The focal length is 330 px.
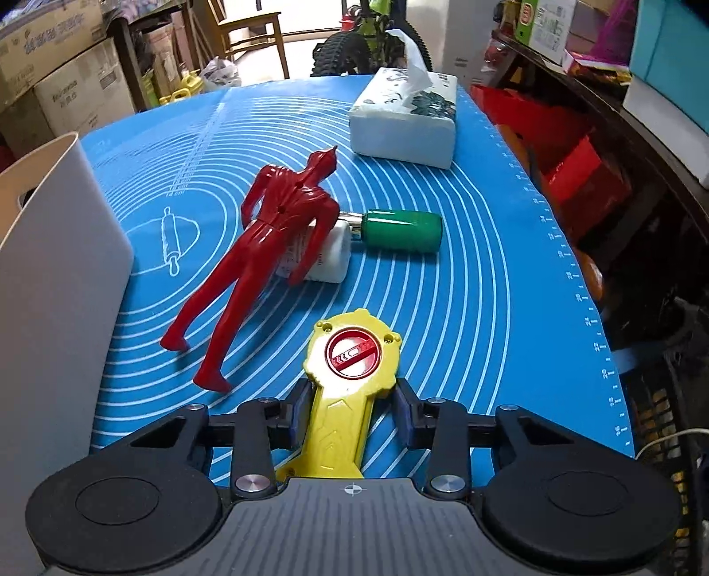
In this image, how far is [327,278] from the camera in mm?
186

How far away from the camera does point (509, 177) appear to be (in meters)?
0.26

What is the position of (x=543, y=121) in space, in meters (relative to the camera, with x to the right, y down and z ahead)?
(0.526, -0.527, 0.689)

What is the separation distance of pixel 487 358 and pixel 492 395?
22mm

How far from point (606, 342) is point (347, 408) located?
0.18m

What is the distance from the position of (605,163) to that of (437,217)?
0.61 metres

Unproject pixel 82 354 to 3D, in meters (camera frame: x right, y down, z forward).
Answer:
(-0.160, 0.024, 0.146)

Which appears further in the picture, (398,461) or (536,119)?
(536,119)

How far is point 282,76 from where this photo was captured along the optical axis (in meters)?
1.48

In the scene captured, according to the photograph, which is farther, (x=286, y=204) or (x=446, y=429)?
(x=286, y=204)

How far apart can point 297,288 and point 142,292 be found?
11.9 cm

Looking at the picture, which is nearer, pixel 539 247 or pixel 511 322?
pixel 511 322

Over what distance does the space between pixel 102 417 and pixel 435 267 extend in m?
0.24

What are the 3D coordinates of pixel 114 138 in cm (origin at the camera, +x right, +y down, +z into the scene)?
(-37.5, -27.4, 36.6)

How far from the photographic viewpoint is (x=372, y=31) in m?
0.62

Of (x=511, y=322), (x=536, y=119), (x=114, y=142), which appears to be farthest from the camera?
(x=536, y=119)

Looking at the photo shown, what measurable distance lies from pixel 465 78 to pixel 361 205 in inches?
49.10

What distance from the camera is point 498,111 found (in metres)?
0.74

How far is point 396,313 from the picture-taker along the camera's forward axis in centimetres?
19.2

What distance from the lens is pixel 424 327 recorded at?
0.611ft

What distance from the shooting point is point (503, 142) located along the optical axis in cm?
29.7

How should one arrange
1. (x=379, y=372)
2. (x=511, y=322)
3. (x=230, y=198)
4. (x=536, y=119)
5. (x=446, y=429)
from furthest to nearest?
(x=536, y=119)
(x=230, y=198)
(x=511, y=322)
(x=379, y=372)
(x=446, y=429)

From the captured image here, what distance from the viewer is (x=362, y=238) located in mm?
208
